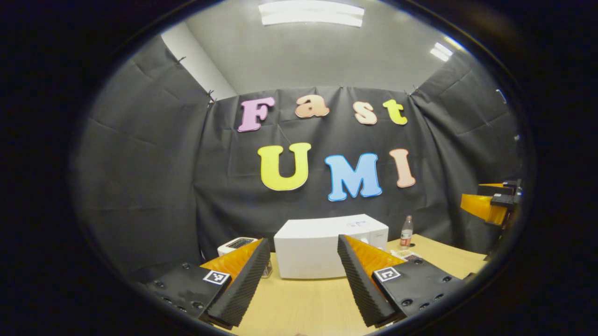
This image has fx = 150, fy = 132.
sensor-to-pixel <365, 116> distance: 100.3 cm
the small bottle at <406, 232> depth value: 58.3 cm
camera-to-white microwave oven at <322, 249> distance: 46.9 cm
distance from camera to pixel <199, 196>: 85.1 cm
